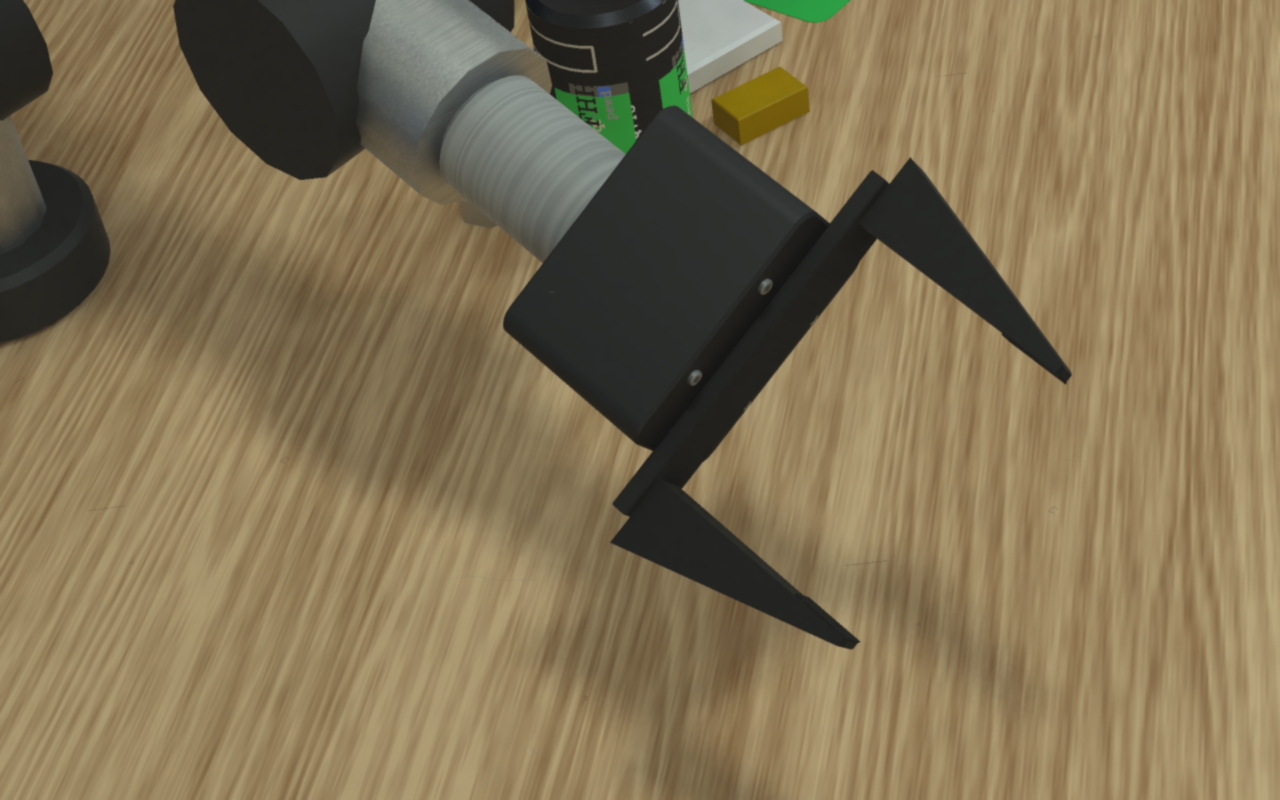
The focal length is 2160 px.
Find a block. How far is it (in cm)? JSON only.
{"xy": [760, 105], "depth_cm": 103.5}
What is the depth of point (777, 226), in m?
0.631
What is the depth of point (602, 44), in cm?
92.2
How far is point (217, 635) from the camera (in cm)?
85.1
